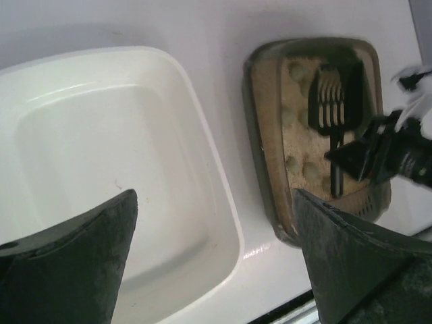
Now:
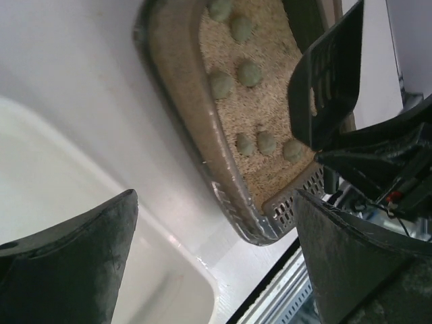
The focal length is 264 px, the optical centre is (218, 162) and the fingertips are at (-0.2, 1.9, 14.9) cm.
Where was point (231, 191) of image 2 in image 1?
[276, 184]
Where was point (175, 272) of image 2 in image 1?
[210, 241]
